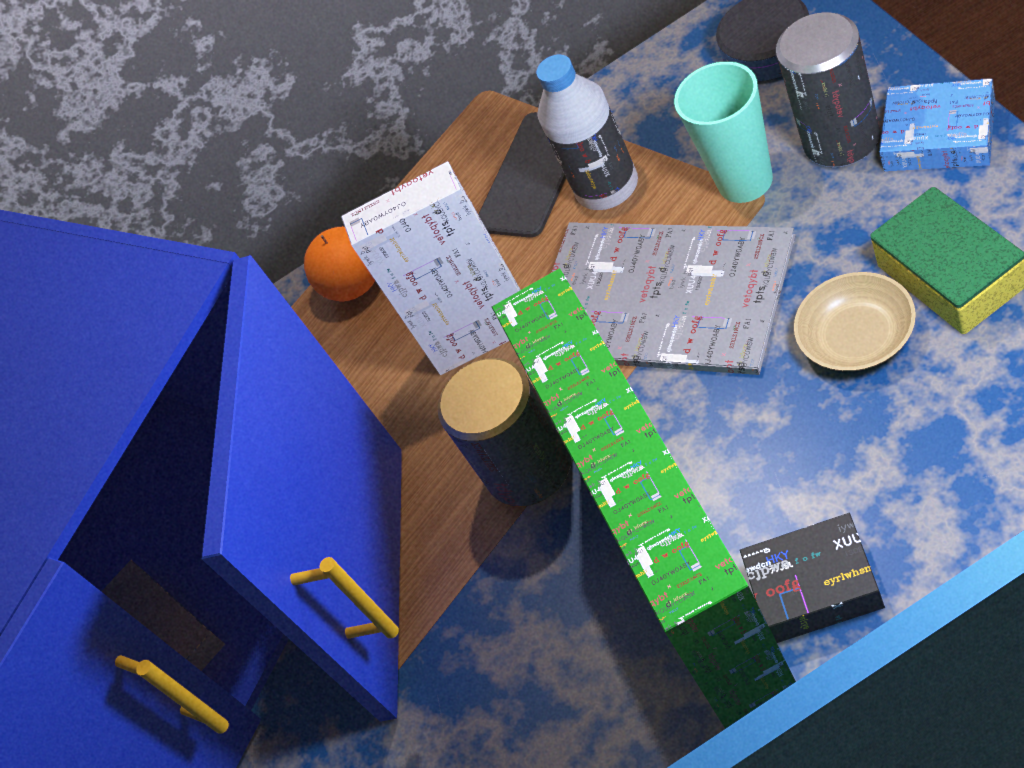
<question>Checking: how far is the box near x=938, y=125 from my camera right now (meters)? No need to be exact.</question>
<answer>1.2 m</answer>
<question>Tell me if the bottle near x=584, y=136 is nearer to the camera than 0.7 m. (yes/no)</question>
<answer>No</answer>
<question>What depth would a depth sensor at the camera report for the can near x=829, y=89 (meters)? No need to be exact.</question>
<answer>1.2 m</answer>
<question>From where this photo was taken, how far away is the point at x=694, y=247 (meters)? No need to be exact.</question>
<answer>1.3 m</answer>
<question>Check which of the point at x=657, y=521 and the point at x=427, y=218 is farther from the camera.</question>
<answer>The point at x=427, y=218</answer>
